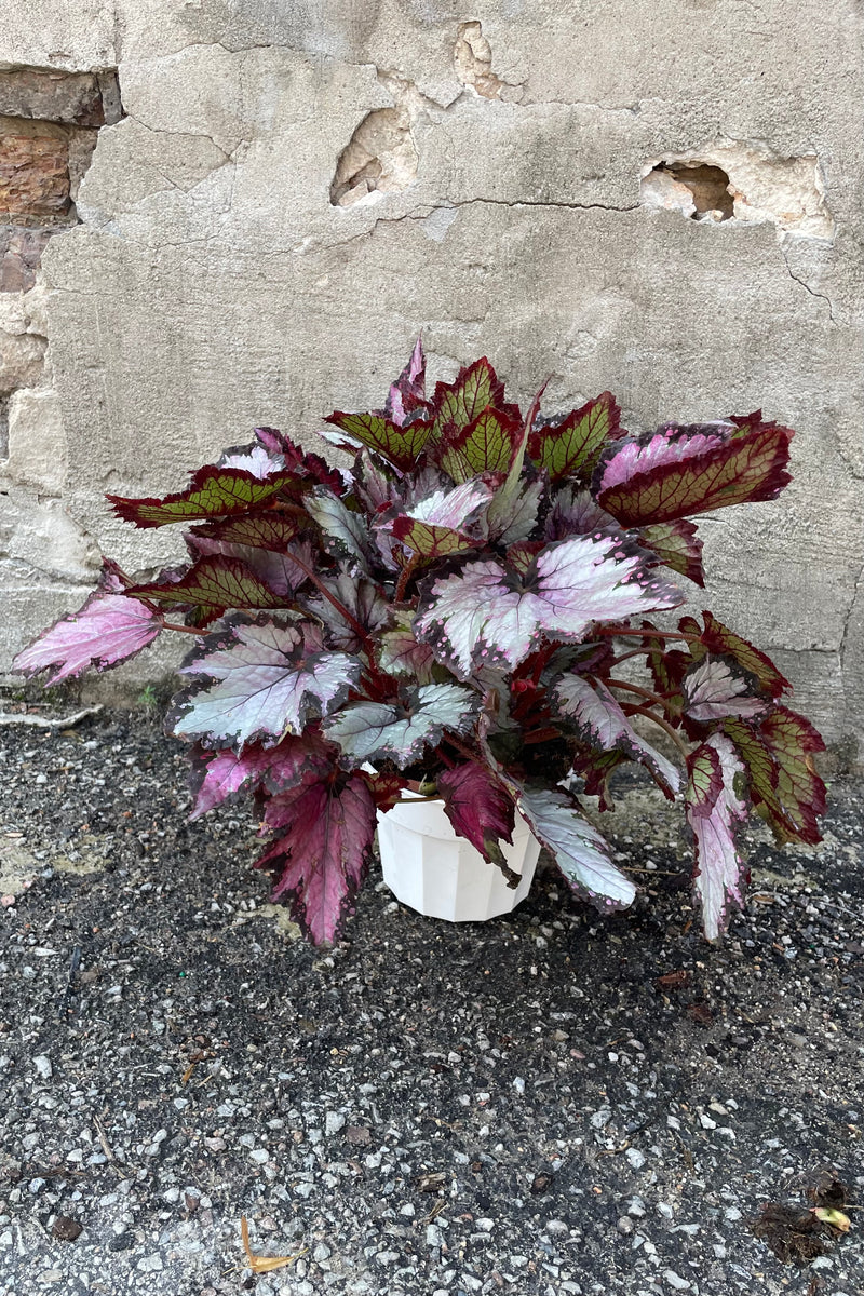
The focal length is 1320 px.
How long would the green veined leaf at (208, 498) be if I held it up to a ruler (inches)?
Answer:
6.4 inches.
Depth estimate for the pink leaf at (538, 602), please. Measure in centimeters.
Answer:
Around 104.8 centimeters.
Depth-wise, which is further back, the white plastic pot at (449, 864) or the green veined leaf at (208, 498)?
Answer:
The white plastic pot is the farther one.
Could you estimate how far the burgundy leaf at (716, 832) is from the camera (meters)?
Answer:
Looks like 1.167 meters.
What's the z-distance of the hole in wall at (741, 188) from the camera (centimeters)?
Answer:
It's roughly 147.6 centimeters from the lens.
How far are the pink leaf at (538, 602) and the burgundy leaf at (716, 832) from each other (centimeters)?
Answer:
It comes to 28.7 centimeters.
